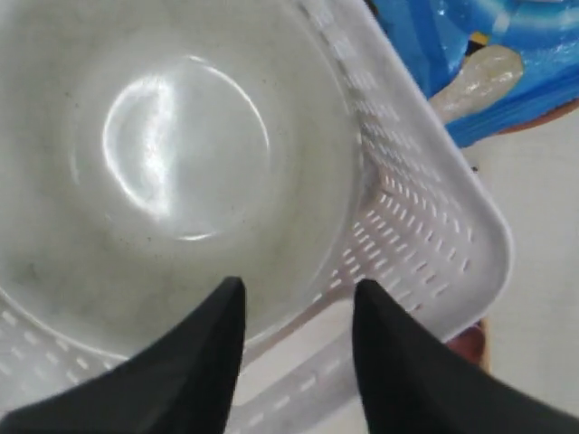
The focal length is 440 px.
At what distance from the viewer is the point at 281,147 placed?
0.184 m

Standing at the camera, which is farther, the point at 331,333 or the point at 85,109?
the point at 331,333

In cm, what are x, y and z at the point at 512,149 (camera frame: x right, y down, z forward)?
(9.6, -2.1, 19.3)

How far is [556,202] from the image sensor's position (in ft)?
0.655

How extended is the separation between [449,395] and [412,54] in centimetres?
11.4

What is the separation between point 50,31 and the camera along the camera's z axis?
0.166 meters

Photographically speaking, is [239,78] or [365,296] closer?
[365,296]

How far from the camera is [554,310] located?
8.35 inches

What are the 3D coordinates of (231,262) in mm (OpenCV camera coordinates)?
(-24, 27, 190)

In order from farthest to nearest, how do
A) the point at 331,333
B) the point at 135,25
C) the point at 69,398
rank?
the point at 331,333
the point at 135,25
the point at 69,398

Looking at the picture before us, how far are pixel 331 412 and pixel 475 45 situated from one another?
4.65 inches

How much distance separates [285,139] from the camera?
18.2 centimetres

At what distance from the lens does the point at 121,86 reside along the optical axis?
0.583 ft

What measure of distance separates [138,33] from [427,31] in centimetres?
10.5

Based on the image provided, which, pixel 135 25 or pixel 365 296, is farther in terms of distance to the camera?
pixel 135 25

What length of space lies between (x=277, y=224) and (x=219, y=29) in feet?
0.263

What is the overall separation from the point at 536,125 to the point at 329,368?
0.129 m

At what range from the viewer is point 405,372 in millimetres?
75

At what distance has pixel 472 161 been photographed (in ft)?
0.634

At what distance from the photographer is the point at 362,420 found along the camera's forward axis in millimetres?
224

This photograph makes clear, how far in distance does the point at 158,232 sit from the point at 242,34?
8.8 cm

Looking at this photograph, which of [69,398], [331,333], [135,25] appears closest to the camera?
[69,398]

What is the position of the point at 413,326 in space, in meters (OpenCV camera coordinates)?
(0.026, 0.026, 0.092)
